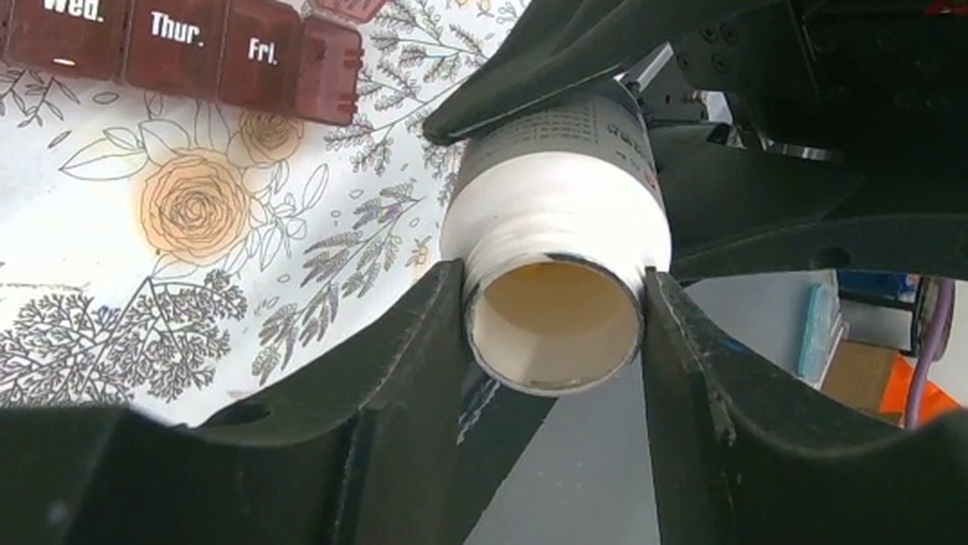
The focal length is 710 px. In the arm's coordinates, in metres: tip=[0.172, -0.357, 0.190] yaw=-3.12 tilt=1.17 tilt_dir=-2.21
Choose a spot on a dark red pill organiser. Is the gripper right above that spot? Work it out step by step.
Dark red pill organiser: pixel (153, 26)
Where the gripper would land: (555, 284)
Offset right in the image ≈ -0.015 m
Offset up in the image ≈ 0.066 m
Image right, in the arm's axes = (cos(yaw), sin(yaw)) = (cos(-3.12), sin(-3.12)) = (-1.000, -0.022)
Image up, in the arm's axes = (-sin(yaw), cos(yaw)) = (0.022, -1.000)
Move = offset right · image right + offset up · image up = -0.015 · (-1.000, -0.022) + 0.066 · (0.022, -1.000) = (0.016, -0.066) m
Target = tip + move = (0.172, -0.357) + (0.016, -0.066) = (0.188, -0.423) m
Distance to move = √(0.016² + (-0.066)²) = 0.068 m
Lined up (within 0.02 m)? 0.068 ≥ 0.02, so no
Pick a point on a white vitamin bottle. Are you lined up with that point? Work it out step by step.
White vitamin bottle: pixel (553, 220)
Where the gripper would land: (555, 284)
Offset right in the image ≈ -0.012 m
Offset up in the image ≈ 0.015 m
Image right, in the arm's axes = (cos(yaw), sin(yaw)) = (cos(-3.12), sin(-3.12)) = (-1.000, -0.022)
Image up, in the arm's axes = (-sin(yaw), cos(yaw)) = (0.022, -1.000)
Move = offset right · image right + offset up · image up = -0.012 · (-1.000, -0.022) + 0.015 · (0.022, -1.000) = (0.012, -0.015) m
Target = tip + move = (0.172, -0.357) + (0.012, -0.015) = (0.184, -0.372) m
Distance to move = √(0.012² + (-0.015)²) = 0.019 m
Lined up (within 0.02 m)? 0.019 < 0.02, so yes
